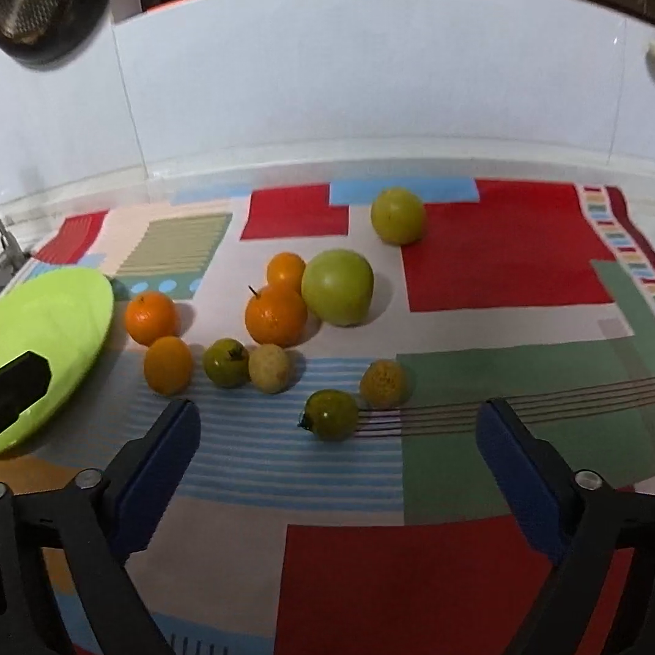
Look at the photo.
Q: With pixel columns counted from the left edge, is the plate at column 44, row 336's column minus the centre column positive or negative?
A: Negative
Q: Suppose someone pokes the plate at column 44, row 336 so it slides left in the picture; does it go toward the centre or away from the centre of the frame?
A: Away from the centre
